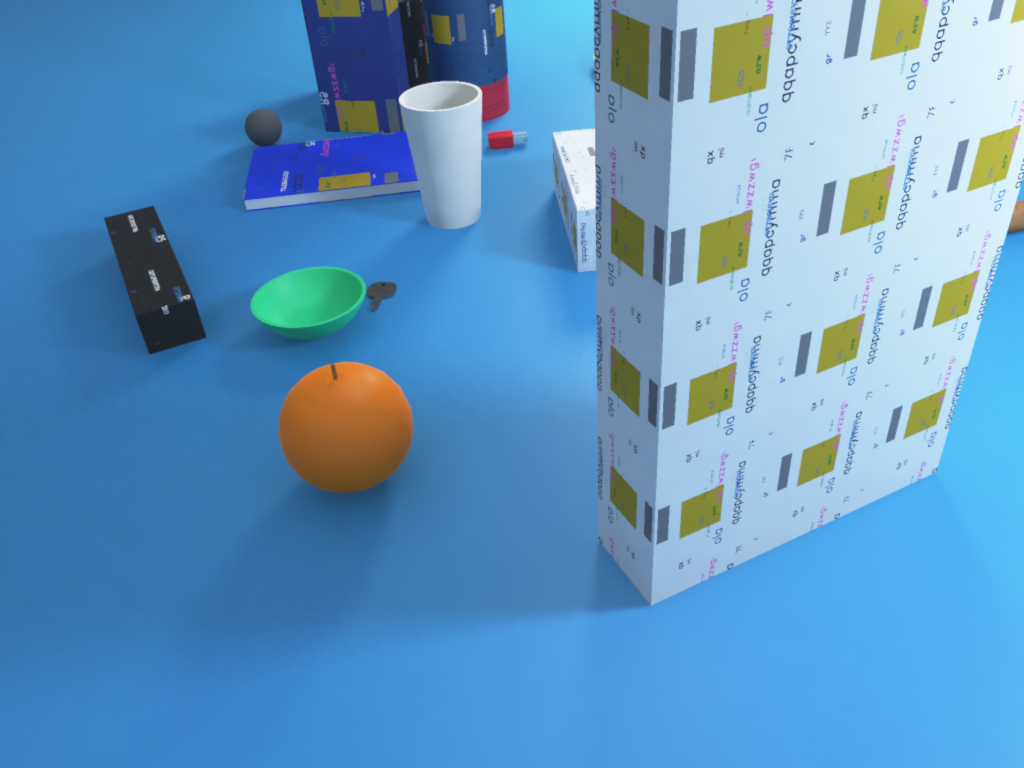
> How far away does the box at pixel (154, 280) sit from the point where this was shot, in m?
About 0.714 meters
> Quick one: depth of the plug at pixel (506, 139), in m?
About 0.958 meters
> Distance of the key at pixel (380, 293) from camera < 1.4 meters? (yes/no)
Yes
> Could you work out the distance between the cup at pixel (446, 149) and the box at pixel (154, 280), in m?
About 0.260 meters
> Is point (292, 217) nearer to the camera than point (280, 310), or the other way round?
Point (280, 310)
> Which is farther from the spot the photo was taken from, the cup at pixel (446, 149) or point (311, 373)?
The cup at pixel (446, 149)
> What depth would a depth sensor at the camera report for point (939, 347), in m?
About 0.473 meters
